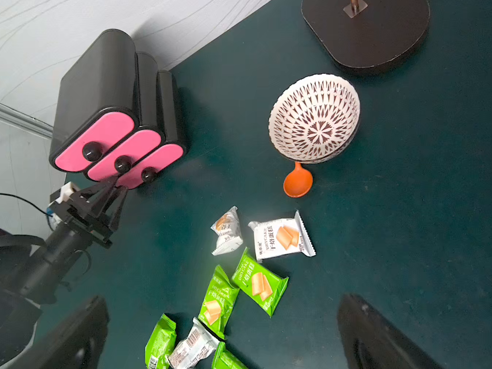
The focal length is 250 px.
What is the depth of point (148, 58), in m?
0.523
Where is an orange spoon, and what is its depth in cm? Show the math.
Position in the image: (299, 180)
Endpoints: (289, 196), (306, 170)
Apparent size = √((306 − 289)² + (196 − 170)²) = 31 px
True size ≈ 4.2 cm
Distance = focal length × true size / apparent size = 250 × 4.2 / 31 = 33.9 cm
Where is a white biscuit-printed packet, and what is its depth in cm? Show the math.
Position in the image: (281, 238)
Endpoints: (255, 245), (306, 233)
Apparent size = √((306 − 255)² + (245 − 233)²) = 52 px
True size ≈ 7.2 cm
Distance = focal length × true size / apparent size = 250 × 7.2 / 52 = 34.6 cm
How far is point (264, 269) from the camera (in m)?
0.332
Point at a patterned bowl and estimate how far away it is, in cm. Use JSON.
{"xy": [313, 120], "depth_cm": 35.7}
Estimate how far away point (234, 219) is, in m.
0.386
